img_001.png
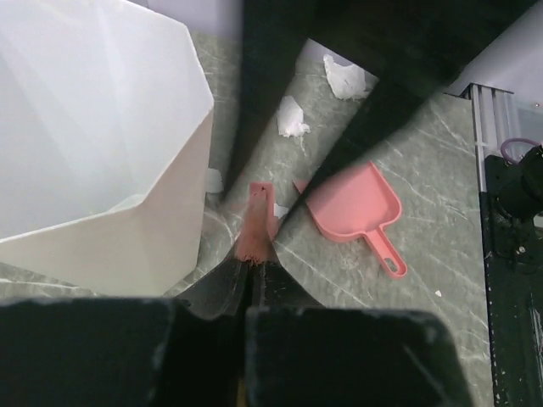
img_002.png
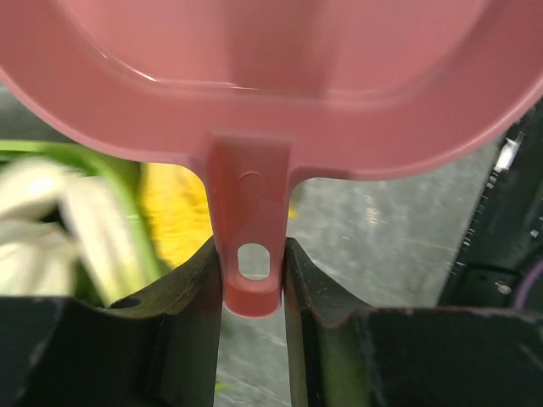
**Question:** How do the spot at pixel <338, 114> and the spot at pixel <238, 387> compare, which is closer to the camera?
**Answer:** the spot at pixel <338, 114>

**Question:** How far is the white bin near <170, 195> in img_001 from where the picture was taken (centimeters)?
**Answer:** 22.5 cm

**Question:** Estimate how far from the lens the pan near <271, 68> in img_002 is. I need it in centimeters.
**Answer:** 10.3 cm

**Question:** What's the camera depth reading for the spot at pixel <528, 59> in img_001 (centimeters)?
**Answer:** 63.0 cm

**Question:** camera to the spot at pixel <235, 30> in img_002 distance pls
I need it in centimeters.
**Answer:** 9.8 cm

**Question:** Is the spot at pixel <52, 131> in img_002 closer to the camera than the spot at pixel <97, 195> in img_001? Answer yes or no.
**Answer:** yes

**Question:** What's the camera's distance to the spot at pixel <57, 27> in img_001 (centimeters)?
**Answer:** 27.8 cm

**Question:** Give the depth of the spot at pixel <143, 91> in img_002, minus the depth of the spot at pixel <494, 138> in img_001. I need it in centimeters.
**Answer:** -52.1 cm

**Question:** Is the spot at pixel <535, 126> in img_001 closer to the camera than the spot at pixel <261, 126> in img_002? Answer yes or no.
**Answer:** no

